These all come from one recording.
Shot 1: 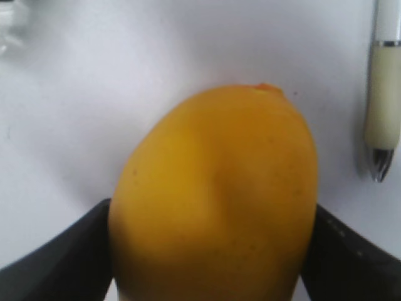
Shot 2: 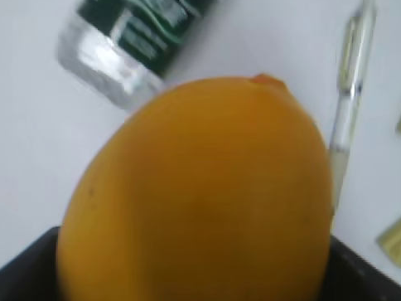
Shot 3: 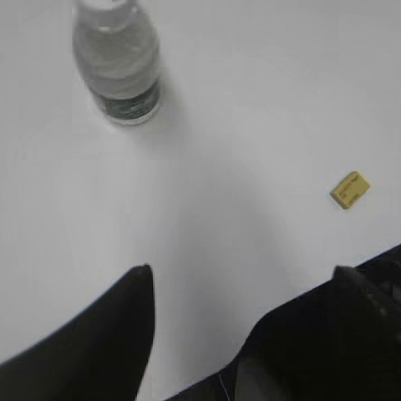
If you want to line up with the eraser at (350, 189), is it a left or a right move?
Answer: The eraser at (350, 189)? right.
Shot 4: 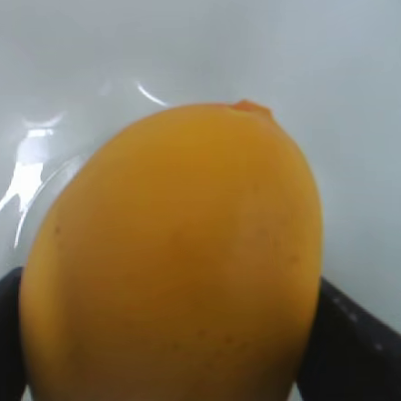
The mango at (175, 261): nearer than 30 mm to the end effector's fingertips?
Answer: no
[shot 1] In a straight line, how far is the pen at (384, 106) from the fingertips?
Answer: I'd put it at 80 mm.
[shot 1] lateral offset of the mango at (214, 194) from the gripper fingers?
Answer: 1 mm right, approximately.
